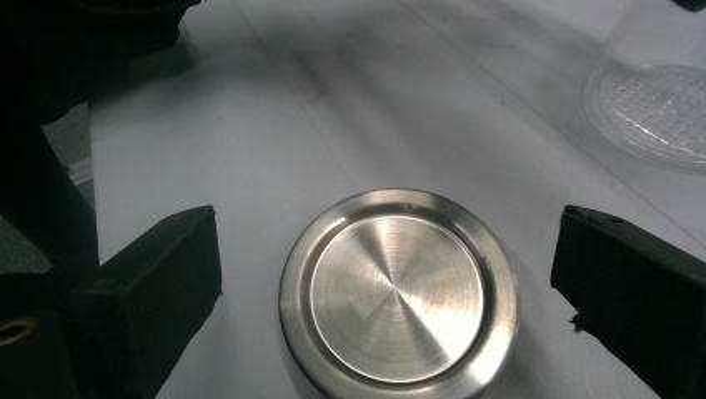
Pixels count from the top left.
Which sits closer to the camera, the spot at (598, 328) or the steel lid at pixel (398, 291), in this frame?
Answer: The spot at (598, 328).
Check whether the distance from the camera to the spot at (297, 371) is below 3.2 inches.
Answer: No.
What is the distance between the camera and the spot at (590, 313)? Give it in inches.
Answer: ~3.1 inches.
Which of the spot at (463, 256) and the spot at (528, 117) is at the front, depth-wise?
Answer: The spot at (463, 256).
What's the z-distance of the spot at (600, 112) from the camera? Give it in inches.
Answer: ~6.4 inches.
